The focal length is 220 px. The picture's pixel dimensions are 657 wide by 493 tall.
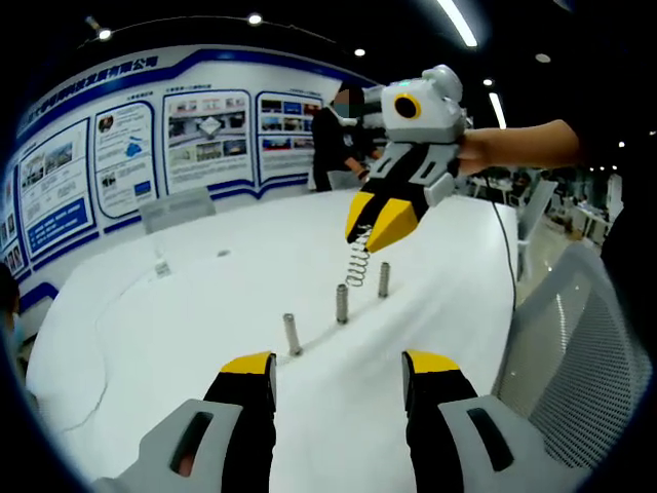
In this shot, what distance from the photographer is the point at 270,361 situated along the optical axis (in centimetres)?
9.3

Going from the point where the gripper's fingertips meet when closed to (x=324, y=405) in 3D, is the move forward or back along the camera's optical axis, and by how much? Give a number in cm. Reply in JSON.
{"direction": "forward", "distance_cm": 5.9}

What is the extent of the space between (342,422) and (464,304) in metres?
0.263

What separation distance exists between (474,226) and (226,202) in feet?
7.111

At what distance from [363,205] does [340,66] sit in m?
3.484

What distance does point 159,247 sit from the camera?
1.929 ft

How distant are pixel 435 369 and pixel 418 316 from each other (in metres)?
0.229

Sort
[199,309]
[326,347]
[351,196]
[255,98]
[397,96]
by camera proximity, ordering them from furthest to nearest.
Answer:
[255,98] → [351,196] → [199,309] → [326,347] → [397,96]

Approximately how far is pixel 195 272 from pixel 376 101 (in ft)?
9.194

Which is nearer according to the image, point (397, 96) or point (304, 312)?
point (397, 96)

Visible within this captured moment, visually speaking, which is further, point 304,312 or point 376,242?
point 304,312

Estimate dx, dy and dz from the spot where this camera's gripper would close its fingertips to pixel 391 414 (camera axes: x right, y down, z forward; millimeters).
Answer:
(50, 96, 44)

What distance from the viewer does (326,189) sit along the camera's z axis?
1.580 metres

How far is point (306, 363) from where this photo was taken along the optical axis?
225 millimetres

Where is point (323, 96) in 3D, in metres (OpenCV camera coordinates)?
(-0.152, -2.077, 2.370)

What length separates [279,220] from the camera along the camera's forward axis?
2.593 ft

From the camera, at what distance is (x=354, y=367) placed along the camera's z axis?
0.717 ft

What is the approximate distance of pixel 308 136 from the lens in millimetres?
2431

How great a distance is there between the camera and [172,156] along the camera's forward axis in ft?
4.809

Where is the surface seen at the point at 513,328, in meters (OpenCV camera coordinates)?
(0.300, 0.129, 0.257)

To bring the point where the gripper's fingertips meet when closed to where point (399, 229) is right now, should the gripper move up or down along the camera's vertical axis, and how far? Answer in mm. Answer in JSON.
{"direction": "up", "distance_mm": 76}

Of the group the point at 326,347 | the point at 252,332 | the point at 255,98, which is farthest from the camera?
the point at 255,98

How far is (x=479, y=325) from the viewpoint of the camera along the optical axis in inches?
10.07

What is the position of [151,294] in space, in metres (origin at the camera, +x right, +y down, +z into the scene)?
(-0.386, 0.090, 0.329)

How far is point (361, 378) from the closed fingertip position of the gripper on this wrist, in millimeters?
120

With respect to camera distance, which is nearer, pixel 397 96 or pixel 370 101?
pixel 397 96

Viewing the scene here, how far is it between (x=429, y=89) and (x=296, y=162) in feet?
8.366
